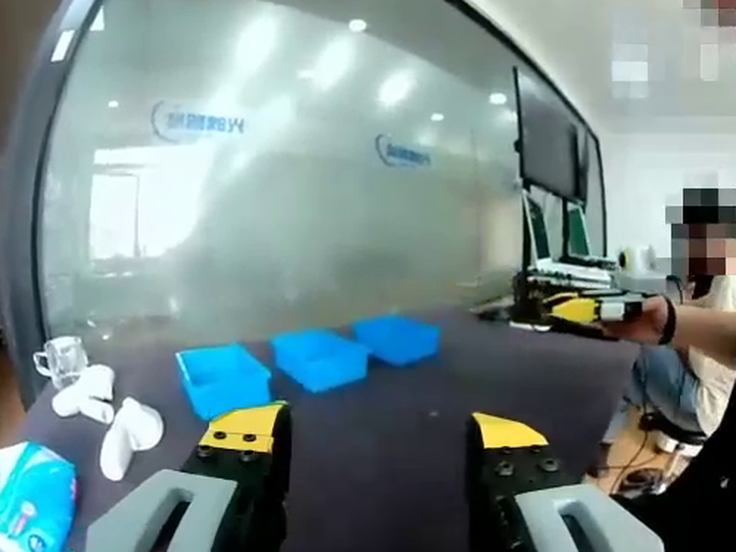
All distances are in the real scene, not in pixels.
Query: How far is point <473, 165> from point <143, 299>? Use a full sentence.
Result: The distance separating point <473, 165> and point <143, 299> is roughly 48.2 inches.
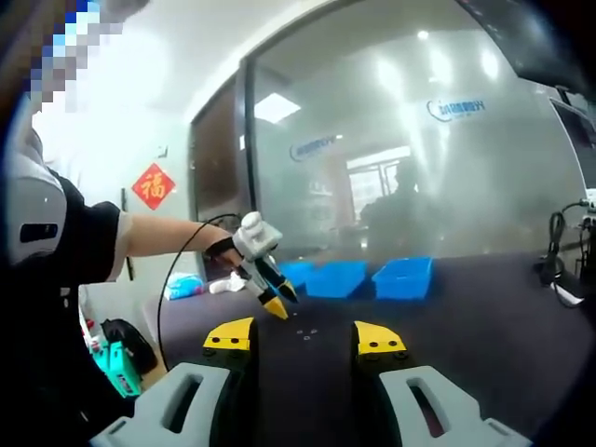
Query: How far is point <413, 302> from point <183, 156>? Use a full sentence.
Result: The distance separating point <413, 302> and point <183, 156> is roughly 83.2 inches.
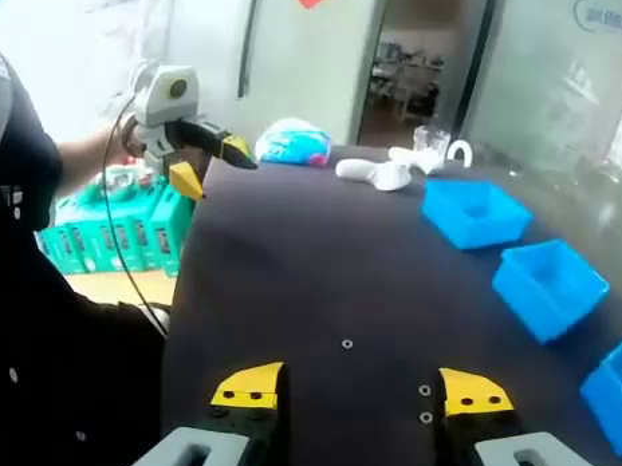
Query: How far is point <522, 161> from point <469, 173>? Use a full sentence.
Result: The distance separating point <522, 161> and point <469, 173> is roughly 5.8 inches.
